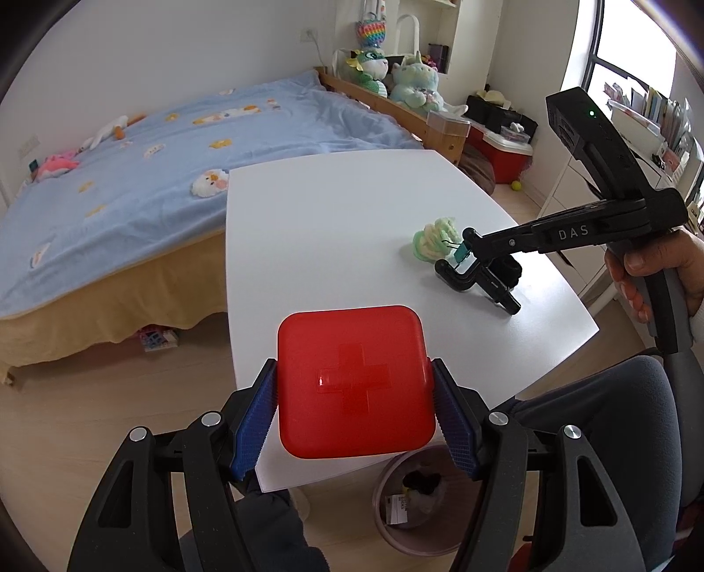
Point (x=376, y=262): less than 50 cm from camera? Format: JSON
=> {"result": true}
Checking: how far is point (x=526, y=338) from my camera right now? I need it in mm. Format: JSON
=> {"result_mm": 199}
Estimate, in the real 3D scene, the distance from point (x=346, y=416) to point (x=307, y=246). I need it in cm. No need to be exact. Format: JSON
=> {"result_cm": 18}
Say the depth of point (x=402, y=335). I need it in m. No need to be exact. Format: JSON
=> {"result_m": 0.11}
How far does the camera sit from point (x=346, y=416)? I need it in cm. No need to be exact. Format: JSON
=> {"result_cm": 10}
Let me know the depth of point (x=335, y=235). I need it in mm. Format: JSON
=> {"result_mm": 254}
